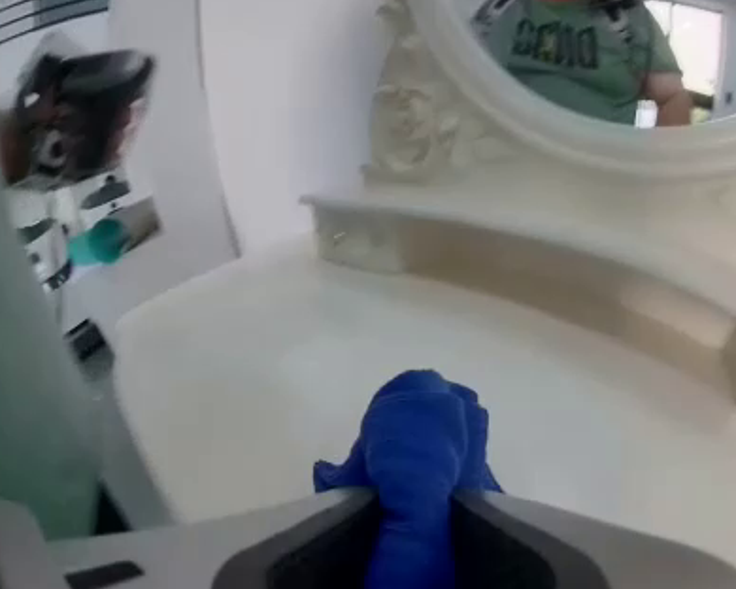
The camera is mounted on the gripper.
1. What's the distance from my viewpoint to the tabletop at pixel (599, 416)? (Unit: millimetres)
Around 140 mm.
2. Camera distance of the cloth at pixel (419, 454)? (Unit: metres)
Estimated at 0.088 m.
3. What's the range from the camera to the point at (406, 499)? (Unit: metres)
Depth: 0.082 m.
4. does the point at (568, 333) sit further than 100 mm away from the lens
Yes
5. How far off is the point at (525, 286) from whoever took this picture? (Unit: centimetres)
Around 28.7 cm.
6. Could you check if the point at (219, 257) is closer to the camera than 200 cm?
Yes
